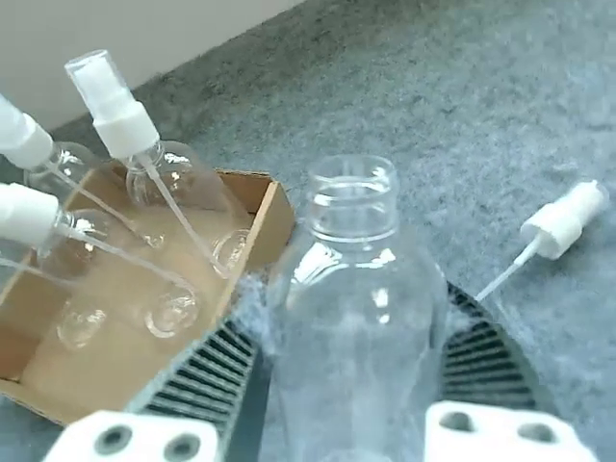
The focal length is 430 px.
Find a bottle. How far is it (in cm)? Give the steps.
Pixel: (167, 177)
Endpoints: (127, 187), (177, 143)
Apparent span = √((177 − 127)² + (187 − 143)²) = 67 px
Physical span ≈ 3.3 cm
Distance = focal length × physical span / apparent span = 430 × 3.3 / 67 = 21.2 cm
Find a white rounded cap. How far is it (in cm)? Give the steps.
Pixel: (29, 211)
Endpoints: (16, 241), (32, 189)
Apparent span = √((32 − 16)² + (241 − 189)²) = 54 px
Physical span ≈ 2.2 cm
Distance = focal length × physical span / apparent span = 430 × 2.2 / 54 = 17.5 cm
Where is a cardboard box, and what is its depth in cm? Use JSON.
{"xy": [59, 382], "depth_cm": 26.2}
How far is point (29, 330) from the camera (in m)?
0.27
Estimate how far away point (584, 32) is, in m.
0.29
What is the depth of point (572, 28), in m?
0.29
